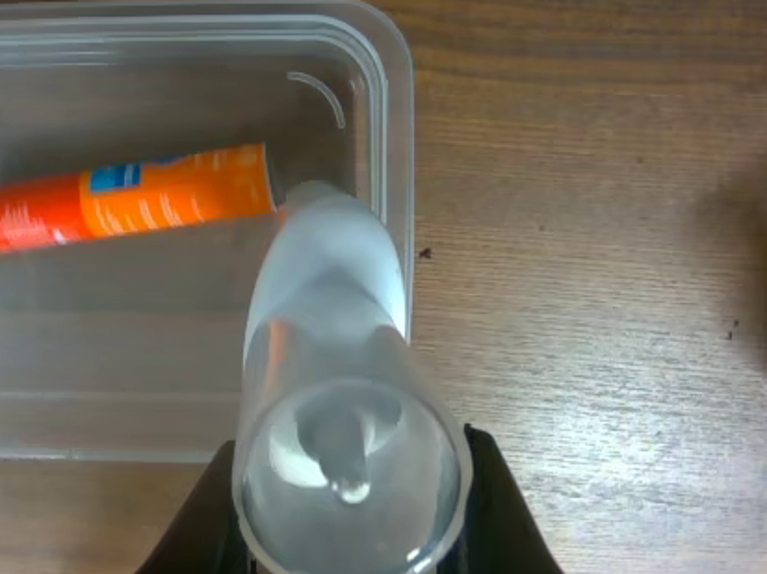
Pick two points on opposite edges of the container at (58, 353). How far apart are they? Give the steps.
True size ≈ 21.8 cm
Opposite edges: (66, 4), (66, 456)
Size in the image = 456 − 4 = 452 px
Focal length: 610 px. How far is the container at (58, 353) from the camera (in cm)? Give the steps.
Distance from the camera = focal length × true size ÷ size in the image = 610 × 21.8 ÷ 452 = 29.4 cm
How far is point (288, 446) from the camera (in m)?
0.072
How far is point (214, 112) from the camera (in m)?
0.257
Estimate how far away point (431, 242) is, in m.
0.266
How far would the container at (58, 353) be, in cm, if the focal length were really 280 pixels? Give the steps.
Distance from the camera = focal length × true size ÷ size in the image = 280 × 21.8 ÷ 452 = 13.5 cm
